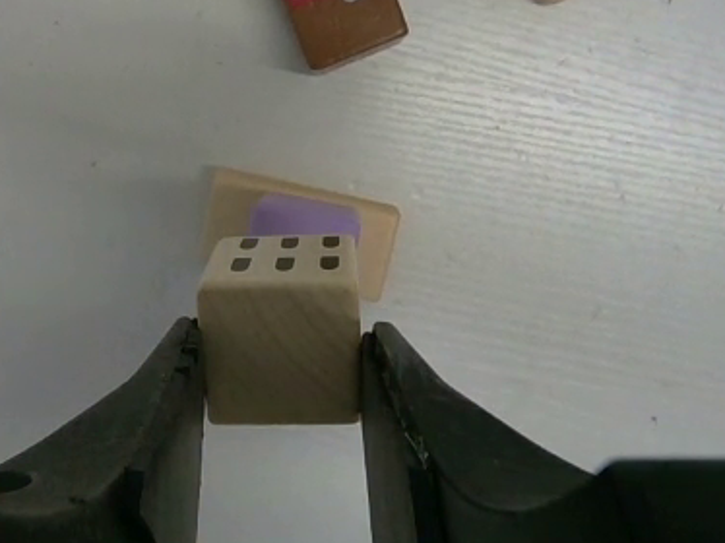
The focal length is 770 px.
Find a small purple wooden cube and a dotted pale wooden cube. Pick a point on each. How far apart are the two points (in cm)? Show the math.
Small purple wooden cube: at (291, 216), depth ≈ 21.7 cm
Dotted pale wooden cube: at (278, 297), depth ≈ 14.0 cm
Offset in the image plane ≈ 1.5 cm
Depth offset = 21.7 − 14.0 = 7.7 cm
Distance = √(offset in the image plane² + depth offset²) = √(1.5² + 7.7²) = 7.8 cm
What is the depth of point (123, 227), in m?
0.251
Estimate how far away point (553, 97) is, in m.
0.237
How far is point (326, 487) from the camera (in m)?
0.260
